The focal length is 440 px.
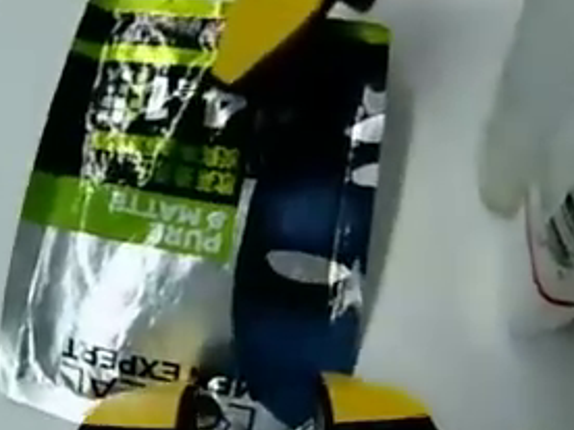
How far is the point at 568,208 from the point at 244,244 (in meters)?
0.098

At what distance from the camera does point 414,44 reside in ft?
0.716

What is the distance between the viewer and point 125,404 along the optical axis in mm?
94

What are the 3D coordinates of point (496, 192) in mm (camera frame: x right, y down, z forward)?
(79, -8, 152)

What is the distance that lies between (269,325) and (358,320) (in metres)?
0.028

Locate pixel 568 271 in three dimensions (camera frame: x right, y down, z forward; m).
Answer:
(0.071, 0.014, 0.093)

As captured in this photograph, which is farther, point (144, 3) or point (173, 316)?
point (144, 3)

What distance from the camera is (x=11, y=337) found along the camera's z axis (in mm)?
133

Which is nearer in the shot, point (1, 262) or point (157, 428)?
point (157, 428)

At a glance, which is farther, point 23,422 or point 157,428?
point 23,422

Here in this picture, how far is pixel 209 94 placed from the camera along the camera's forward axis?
6.07 inches

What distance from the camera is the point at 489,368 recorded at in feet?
0.419

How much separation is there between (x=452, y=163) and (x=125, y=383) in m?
0.148

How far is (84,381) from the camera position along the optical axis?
0.127 metres

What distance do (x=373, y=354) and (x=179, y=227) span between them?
76 millimetres

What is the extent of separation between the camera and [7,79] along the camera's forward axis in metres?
0.225

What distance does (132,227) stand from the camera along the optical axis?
144 mm

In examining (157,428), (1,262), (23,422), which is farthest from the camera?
(1,262)

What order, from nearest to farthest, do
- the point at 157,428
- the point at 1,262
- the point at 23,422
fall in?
1. the point at 157,428
2. the point at 23,422
3. the point at 1,262

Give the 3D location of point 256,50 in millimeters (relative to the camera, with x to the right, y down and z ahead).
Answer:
(-9, -53, 137)

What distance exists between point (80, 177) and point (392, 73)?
15.1 centimetres

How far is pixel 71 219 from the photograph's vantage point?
144 mm

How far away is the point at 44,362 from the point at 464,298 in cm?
14.6
